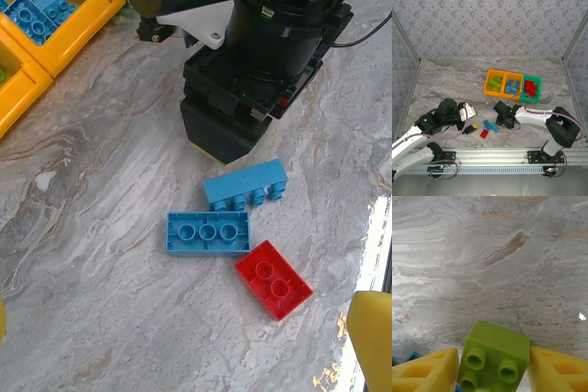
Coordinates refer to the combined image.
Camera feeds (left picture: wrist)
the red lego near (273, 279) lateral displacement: right by 7.1 cm
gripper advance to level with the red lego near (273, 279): 12.4 cm
